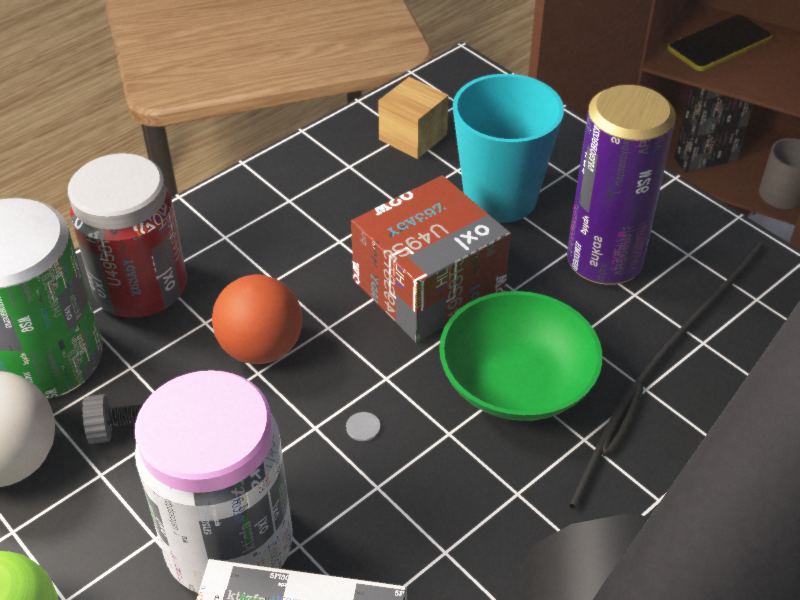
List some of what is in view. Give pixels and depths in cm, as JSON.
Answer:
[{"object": "bolt", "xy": [105, 417], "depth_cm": 67.4}, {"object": "jar", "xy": [213, 474], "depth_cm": 53.3}]

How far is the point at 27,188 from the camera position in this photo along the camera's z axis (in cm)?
211.6

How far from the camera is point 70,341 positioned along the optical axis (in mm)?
684

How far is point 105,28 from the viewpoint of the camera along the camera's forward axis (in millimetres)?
2476

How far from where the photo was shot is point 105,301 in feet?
2.44

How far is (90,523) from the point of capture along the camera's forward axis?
0.65 metres

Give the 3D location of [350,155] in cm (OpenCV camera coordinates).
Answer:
(-3.8, -11.1, 87.0)

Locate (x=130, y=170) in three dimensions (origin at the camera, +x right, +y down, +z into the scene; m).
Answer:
(-0.169, -0.081, 0.711)

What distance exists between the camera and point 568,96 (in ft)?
5.21

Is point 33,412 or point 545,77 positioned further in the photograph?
point 545,77

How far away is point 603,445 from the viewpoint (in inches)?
26.71

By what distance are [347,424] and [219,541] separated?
0.474ft

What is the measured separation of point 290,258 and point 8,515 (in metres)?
0.26

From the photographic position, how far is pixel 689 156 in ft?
5.95

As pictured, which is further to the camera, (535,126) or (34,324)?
(535,126)

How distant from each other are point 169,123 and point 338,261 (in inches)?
32.77

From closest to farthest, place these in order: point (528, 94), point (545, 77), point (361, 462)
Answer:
point (361, 462)
point (528, 94)
point (545, 77)

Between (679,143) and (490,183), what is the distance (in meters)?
1.13
